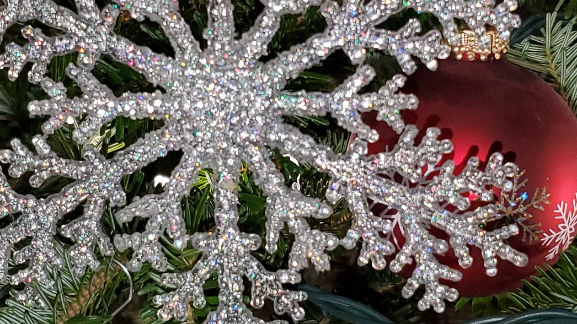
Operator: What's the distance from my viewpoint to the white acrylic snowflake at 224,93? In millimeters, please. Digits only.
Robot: 263
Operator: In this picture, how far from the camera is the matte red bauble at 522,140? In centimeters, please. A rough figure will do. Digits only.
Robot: 27
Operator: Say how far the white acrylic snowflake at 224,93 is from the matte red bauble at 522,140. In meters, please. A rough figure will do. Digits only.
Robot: 0.07
